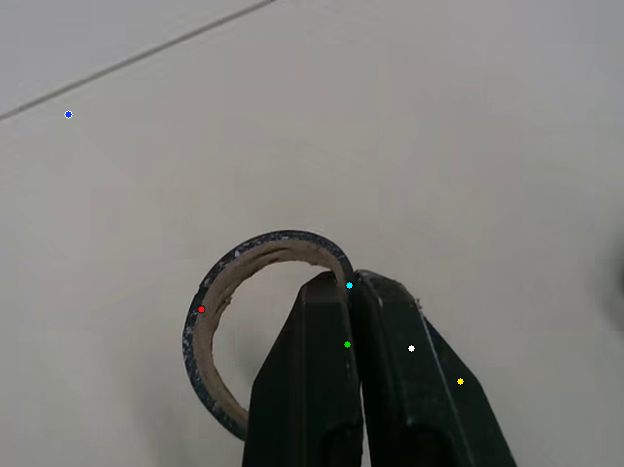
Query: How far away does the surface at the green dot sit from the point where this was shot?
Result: 67 mm.
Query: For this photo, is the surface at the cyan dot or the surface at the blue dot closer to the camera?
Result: The surface at the cyan dot.
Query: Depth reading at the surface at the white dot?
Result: 66 mm.
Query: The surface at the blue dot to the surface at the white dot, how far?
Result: 177 mm.
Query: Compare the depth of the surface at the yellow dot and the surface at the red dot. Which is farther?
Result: The surface at the red dot.
